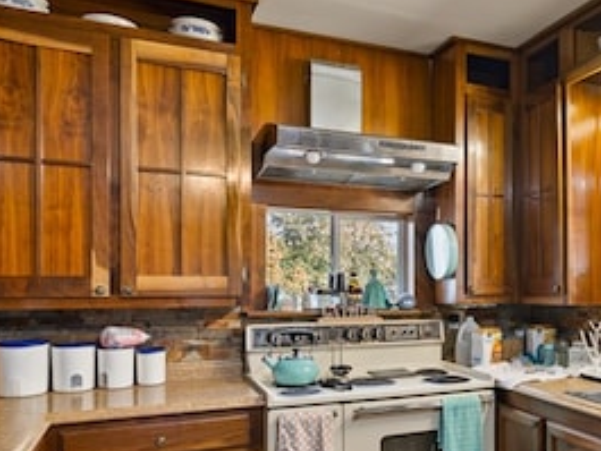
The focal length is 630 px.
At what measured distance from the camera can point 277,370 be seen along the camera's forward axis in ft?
9.21

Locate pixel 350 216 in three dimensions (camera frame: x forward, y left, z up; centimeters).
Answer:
(347, -29, 4)

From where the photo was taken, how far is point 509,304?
11.6 ft

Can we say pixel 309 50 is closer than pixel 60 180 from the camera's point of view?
No

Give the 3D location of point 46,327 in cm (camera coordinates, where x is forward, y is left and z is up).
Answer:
(309, 106, -46)

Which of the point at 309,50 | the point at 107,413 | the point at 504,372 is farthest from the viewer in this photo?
the point at 309,50

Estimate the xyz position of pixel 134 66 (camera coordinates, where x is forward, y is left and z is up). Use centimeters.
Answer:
(294, 64, 65)

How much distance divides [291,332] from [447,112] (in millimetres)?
1433

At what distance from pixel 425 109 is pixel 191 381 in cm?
190

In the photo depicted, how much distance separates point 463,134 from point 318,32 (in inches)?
36.2

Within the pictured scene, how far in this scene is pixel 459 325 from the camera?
11.2ft

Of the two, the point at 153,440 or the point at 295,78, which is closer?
the point at 153,440

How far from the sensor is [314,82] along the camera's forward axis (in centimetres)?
331

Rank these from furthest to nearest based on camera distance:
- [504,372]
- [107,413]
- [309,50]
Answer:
[309,50] > [504,372] > [107,413]

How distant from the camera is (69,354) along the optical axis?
2.83 metres

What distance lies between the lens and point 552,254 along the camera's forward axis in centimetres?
301

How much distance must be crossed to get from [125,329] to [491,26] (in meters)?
2.26

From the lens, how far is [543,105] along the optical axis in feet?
10.4

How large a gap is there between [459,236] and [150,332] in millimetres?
1561

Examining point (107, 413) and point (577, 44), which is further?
point (577, 44)

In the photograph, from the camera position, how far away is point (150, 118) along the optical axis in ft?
9.72

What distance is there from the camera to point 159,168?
296 cm

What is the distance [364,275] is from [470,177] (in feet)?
2.59
